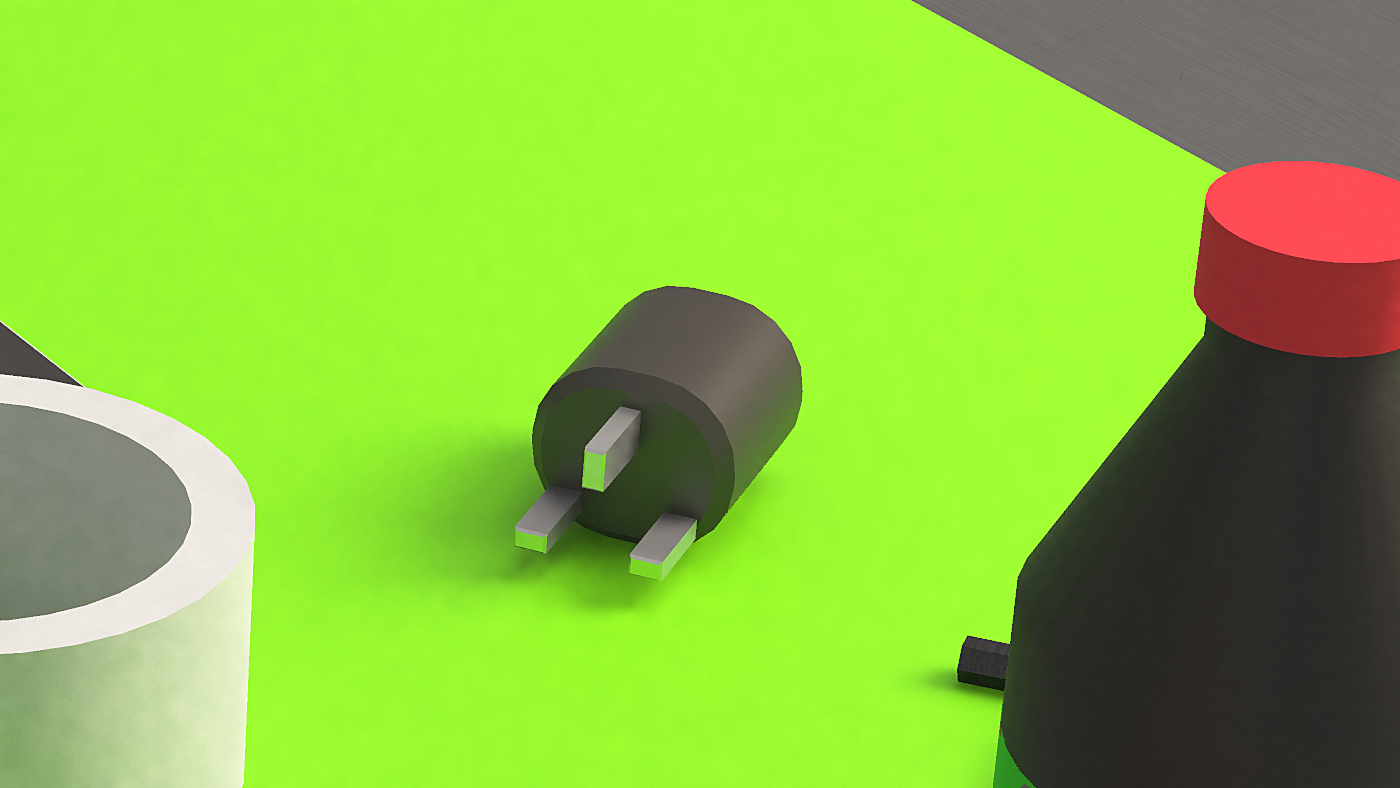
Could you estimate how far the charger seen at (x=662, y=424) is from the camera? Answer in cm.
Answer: 99.0 centimeters
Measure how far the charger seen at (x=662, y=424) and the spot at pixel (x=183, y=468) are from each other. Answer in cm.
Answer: 10.8 centimeters
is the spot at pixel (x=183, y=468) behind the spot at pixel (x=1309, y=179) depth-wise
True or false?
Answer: true
